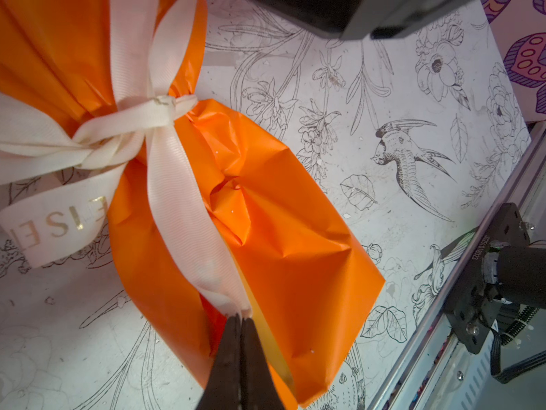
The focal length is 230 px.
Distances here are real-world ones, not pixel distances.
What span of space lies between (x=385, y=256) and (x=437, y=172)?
132 millimetres

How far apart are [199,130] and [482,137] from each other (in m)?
0.412

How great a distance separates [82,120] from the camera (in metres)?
0.084

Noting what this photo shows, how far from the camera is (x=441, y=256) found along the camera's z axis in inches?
12.00

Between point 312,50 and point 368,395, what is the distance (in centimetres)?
30.8

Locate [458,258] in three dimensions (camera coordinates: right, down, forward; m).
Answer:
(0.224, 0.061, 0.323)

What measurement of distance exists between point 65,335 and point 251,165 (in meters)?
0.145

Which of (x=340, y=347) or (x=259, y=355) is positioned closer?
(x=259, y=355)

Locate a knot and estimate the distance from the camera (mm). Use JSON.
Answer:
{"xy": [95, 149], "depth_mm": 86}

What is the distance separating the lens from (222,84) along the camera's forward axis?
173 millimetres

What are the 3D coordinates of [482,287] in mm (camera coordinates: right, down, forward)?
(246, 92, 319)

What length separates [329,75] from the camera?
0.756 feet

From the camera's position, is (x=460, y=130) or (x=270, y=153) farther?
(x=460, y=130)

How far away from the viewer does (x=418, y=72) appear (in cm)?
30.2

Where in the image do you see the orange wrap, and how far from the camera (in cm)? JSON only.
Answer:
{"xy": [279, 231], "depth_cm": 12.9}

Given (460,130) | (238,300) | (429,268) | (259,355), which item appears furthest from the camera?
(460,130)

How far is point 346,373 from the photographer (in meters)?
0.223

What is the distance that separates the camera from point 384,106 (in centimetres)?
26.9

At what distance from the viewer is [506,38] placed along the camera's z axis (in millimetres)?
445
